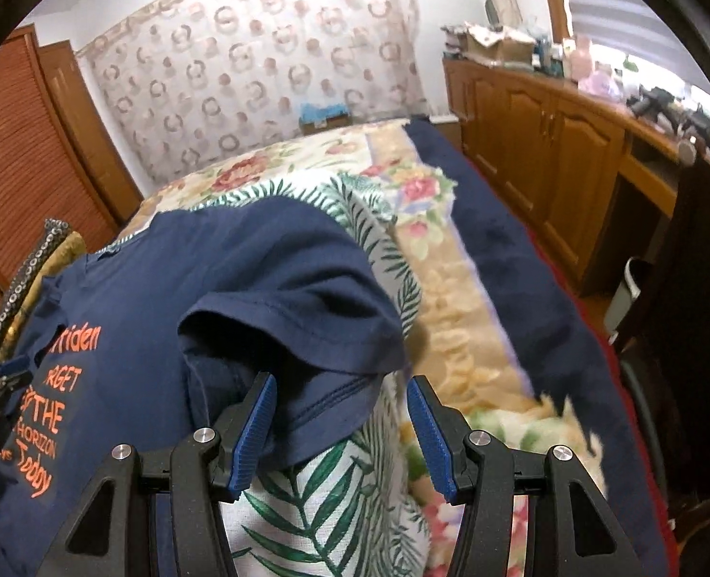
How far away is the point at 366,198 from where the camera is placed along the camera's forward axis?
597 mm

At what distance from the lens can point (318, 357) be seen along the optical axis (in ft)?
0.423

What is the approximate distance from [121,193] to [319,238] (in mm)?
2331

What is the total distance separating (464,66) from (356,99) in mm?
741

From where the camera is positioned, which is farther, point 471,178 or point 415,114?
point 415,114

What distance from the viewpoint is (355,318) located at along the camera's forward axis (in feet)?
0.498

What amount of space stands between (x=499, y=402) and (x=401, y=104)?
195.3 centimetres

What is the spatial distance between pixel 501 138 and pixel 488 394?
1.412 meters

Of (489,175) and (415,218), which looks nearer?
(415,218)

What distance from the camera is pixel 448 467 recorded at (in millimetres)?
66

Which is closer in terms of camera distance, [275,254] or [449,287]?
[275,254]

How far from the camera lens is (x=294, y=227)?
0.185 metres

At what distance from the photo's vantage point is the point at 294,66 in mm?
1491

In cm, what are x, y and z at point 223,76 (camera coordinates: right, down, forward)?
(-83.3, -141.5, 143.9)

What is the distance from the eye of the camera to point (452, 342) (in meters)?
0.418

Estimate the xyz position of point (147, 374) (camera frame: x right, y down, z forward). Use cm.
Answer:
(-13.3, 5.4, 15.1)

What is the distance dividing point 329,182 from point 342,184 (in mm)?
14

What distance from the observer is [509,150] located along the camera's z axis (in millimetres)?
1226

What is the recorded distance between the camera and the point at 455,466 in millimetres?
66

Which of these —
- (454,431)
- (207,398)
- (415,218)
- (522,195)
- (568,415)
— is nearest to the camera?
(454,431)

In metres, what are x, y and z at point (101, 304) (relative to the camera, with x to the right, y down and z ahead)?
(-0.259, 0.012, 0.220)

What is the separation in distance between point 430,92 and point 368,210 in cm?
194.0

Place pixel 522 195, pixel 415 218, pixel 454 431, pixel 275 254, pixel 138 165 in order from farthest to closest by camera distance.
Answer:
1. pixel 138 165
2. pixel 522 195
3. pixel 415 218
4. pixel 275 254
5. pixel 454 431
